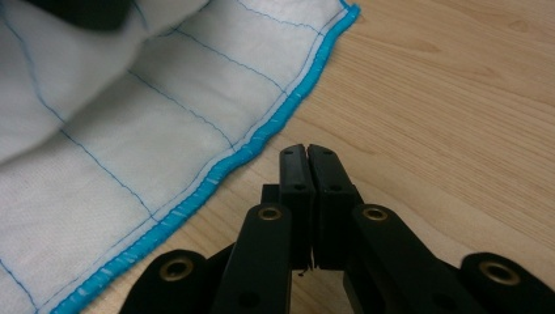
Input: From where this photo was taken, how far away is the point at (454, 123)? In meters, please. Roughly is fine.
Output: About 0.15m
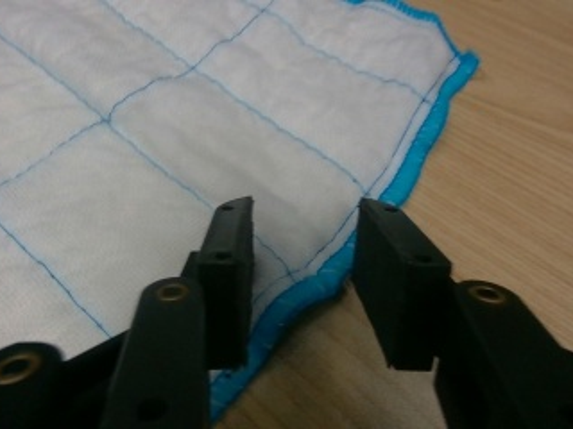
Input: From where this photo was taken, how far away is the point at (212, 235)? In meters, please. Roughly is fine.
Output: About 0.08m
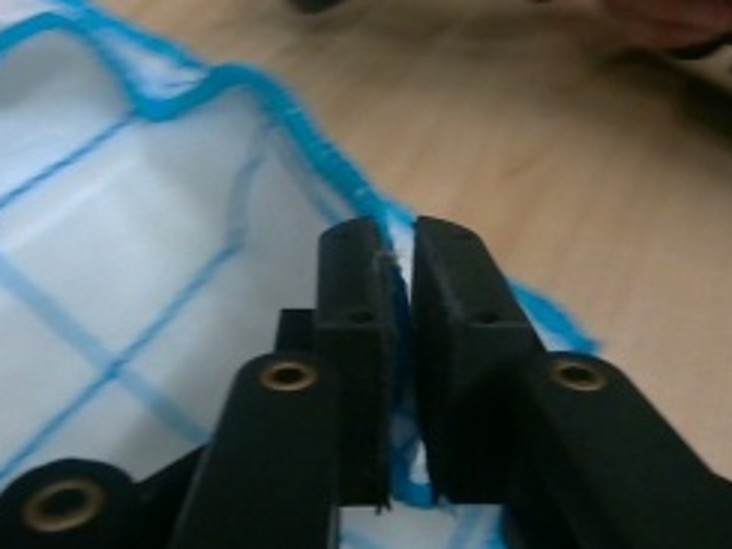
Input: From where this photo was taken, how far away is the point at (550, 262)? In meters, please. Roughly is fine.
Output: About 0.19m
